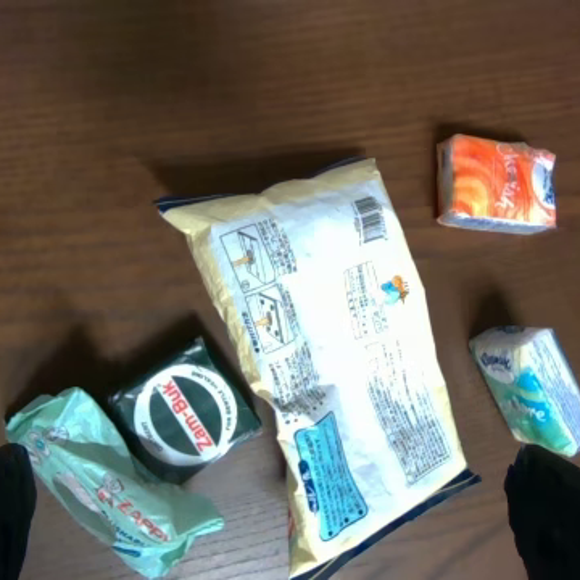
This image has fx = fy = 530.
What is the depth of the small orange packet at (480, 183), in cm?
32.2
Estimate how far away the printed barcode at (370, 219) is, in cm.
29.6
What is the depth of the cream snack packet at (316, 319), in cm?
29.1
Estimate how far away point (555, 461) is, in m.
0.083
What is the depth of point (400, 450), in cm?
29.7
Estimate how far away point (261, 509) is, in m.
0.319
